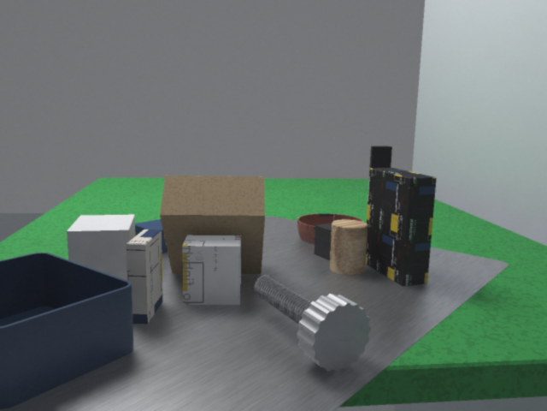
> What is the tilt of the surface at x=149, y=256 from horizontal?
about 90°
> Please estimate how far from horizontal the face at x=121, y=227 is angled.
about 2°
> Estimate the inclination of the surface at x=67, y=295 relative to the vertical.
about 0°
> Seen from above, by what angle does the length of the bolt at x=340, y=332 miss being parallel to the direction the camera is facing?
about 30°
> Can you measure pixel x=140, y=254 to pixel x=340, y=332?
about 0.166 m
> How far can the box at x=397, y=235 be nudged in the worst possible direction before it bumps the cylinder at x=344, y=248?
about 0.010 m
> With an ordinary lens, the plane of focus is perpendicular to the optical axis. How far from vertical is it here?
about 11°
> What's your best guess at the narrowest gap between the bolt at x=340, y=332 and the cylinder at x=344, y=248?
about 0.122 m
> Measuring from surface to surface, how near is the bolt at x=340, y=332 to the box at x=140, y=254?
about 0.083 m
